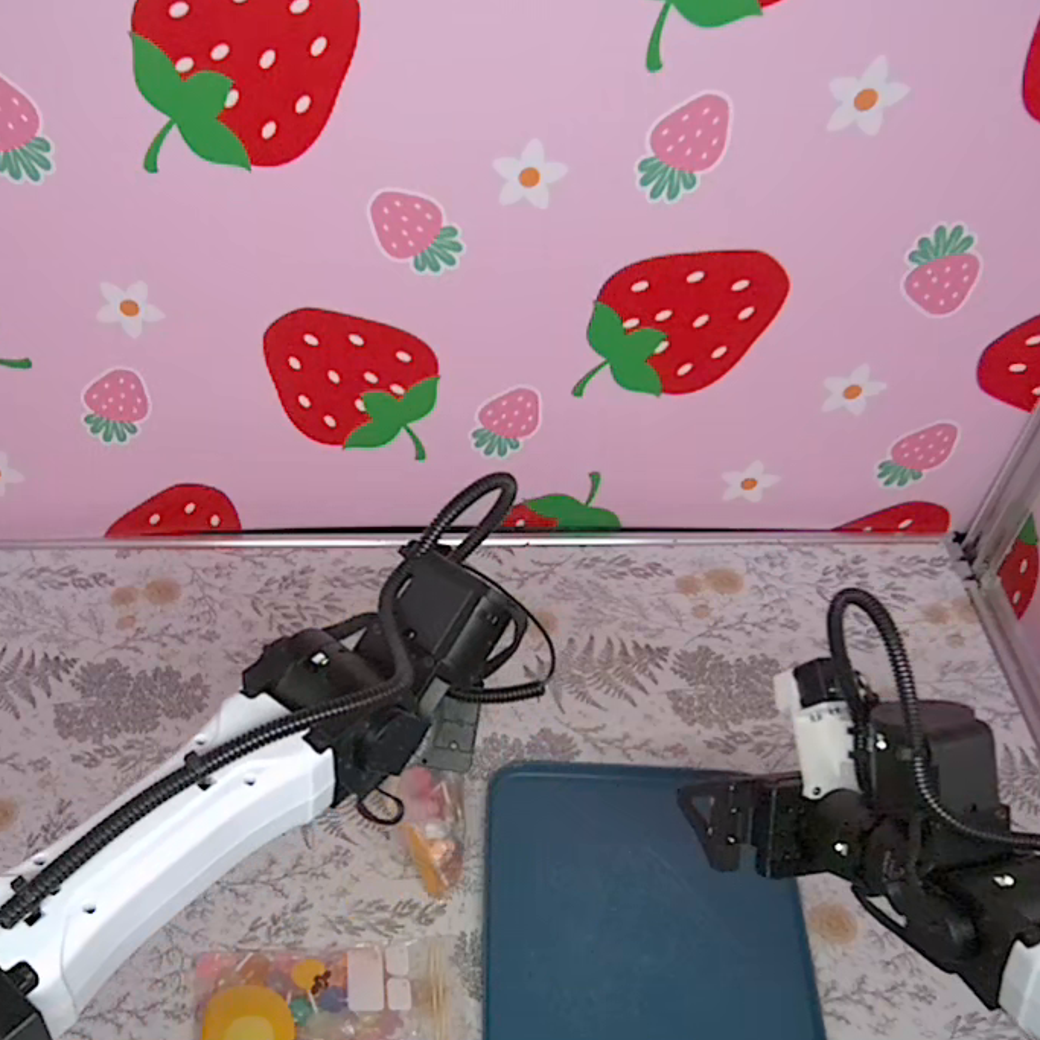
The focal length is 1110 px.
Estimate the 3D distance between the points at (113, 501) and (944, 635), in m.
0.910
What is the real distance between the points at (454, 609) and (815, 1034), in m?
0.526
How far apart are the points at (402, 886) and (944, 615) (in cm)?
66.3
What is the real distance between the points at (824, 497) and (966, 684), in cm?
26.3
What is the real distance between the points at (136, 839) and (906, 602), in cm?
97.8
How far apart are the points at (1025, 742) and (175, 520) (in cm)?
92.3
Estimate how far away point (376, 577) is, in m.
1.219
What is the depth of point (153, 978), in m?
0.932
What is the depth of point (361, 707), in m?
0.540
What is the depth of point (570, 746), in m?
1.082
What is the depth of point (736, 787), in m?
0.746
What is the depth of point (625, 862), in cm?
99.3
